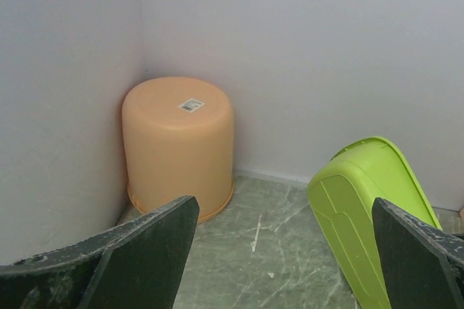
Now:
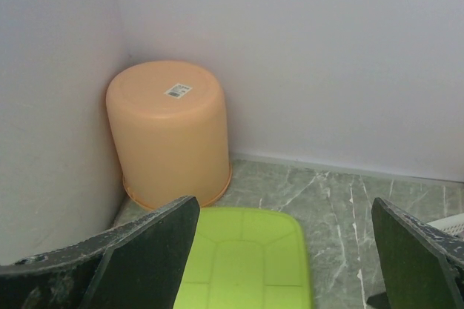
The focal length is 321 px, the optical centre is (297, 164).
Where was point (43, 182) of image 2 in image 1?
[57, 182]
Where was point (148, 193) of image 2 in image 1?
[152, 201]
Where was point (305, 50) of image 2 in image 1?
[313, 76]
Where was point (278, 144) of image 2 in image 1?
[280, 163]
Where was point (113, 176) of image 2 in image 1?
[119, 183]
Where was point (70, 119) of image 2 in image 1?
[88, 124]
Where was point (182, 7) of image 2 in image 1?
[201, 28]
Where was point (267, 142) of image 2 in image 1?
[269, 160]
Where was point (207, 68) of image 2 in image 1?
[218, 86]
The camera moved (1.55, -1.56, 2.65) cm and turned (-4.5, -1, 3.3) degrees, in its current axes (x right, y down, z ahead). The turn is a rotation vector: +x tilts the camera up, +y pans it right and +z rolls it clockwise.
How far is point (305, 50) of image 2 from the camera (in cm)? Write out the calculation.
Same point in image 1: (313, 76)
Lens distortion: small
Corrected for the turn = (313, 76) rotated by (4.5, 1, -3.3) degrees = (313, 47)
Shift in x = 313 - 305 = 8 px, too small to triangulate
Depth ≈ 64.2 cm
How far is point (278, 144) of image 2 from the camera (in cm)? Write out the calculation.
Same point in image 1: (280, 163)
Lens distortion: small
Corrected for the turn = (280, 163) rotated by (4.5, 1, -3.3) degrees = (285, 139)
Shift in x = 285 - 278 = 7 px, too small to triangulate
Depth ≈ 82.4 cm
